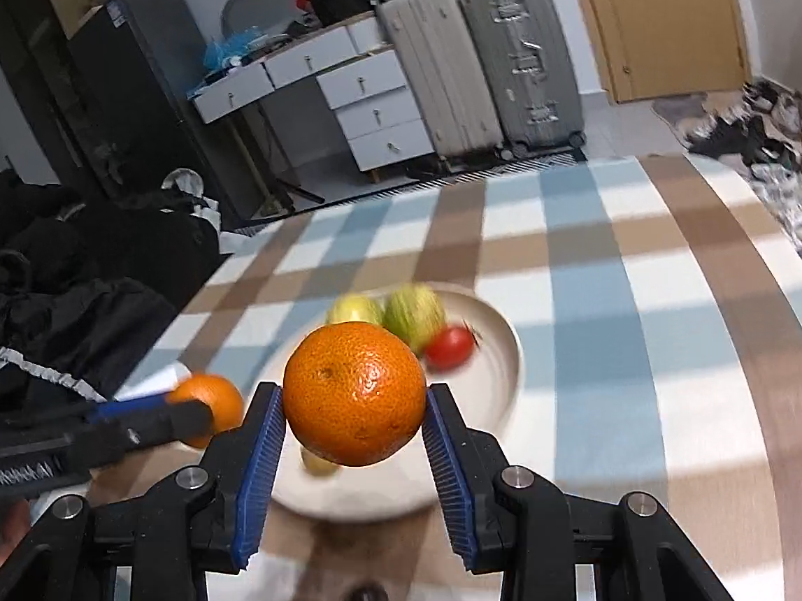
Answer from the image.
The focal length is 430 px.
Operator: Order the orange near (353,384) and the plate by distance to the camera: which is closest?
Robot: the orange
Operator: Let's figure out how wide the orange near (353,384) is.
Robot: 4 centimeters
